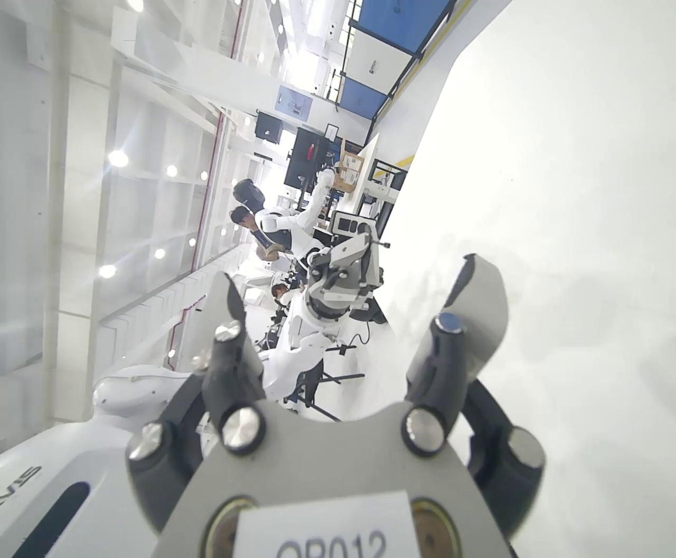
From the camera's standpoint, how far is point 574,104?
0.750ft

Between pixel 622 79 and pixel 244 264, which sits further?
pixel 244 264

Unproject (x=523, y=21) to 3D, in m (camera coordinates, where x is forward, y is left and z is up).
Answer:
(0.342, -0.259, 0.351)

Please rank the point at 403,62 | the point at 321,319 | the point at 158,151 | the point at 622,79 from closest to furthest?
the point at 622,79 < the point at 321,319 < the point at 403,62 < the point at 158,151

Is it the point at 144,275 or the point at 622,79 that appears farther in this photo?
the point at 144,275

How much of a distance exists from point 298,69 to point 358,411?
6.617 metres

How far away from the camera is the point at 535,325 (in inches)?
7.90

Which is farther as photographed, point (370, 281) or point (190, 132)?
point (190, 132)

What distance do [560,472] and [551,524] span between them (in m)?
0.032

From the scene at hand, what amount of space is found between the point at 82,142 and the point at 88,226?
4.007 ft

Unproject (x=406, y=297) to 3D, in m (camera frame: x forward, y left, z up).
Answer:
(0.433, -0.118, -0.058)

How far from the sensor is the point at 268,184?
5.564 meters

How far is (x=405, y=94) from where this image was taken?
3418 mm

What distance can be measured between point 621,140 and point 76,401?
6.783 metres

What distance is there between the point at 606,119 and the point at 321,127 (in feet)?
16.682

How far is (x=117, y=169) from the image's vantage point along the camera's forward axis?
12.863 feet

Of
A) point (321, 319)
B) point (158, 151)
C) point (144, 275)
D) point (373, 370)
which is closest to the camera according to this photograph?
point (321, 319)

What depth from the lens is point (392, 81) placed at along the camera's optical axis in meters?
3.849

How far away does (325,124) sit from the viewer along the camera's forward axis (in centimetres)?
455.1

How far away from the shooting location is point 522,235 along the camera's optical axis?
0.792ft

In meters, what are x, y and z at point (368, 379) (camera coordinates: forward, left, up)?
(2.205, -0.248, -1.057)

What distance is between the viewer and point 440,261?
364 millimetres

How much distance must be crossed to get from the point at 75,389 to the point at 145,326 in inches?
53.64
